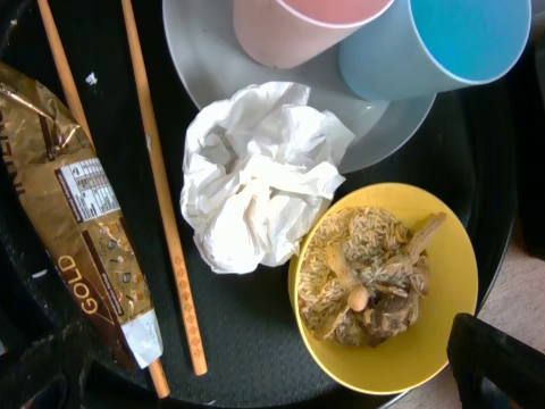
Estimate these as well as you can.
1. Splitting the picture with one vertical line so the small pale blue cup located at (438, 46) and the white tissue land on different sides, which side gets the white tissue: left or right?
left
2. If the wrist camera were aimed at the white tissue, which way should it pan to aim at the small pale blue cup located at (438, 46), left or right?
right
